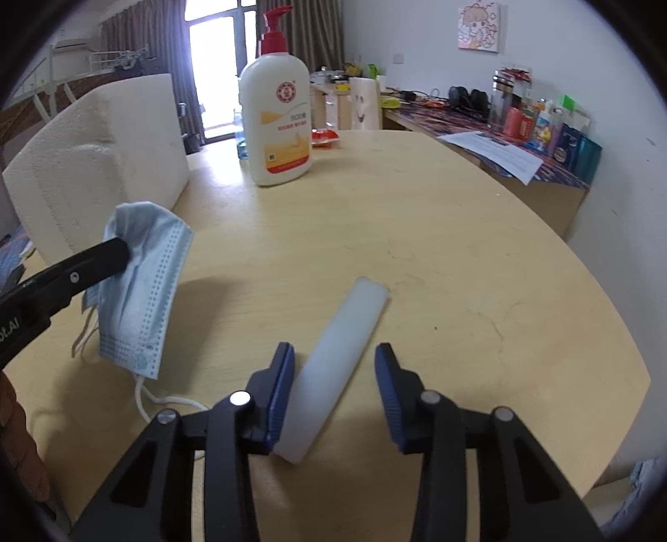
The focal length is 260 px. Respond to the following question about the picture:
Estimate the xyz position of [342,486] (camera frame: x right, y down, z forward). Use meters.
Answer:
(0.004, 0.088, 0.085)

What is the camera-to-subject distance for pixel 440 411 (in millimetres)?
67

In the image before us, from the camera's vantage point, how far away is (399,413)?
0.071 m

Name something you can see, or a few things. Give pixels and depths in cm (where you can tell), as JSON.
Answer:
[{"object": "cluttered side desk", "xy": [534, 121]}, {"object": "white foam strip", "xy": [346, 338], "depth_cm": 13.5}]

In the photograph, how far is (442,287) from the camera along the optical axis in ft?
0.535

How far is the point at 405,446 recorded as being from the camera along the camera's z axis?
6.2 cm

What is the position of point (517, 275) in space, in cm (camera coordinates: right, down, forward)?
(15.2, -0.7, 17.1)

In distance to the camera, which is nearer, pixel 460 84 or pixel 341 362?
pixel 341 362

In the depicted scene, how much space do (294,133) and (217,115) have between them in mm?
3705

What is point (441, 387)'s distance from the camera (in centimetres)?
11.7

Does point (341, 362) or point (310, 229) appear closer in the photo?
point (341, 362)

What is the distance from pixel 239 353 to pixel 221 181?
0.245 m

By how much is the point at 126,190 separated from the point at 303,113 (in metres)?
0.189

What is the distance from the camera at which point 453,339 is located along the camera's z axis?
0.136 m

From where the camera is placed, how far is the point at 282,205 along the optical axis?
233 millimetres

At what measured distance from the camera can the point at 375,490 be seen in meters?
0.083

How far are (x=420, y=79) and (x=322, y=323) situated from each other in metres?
1.791

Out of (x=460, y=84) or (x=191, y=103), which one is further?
(x=191, y=103)
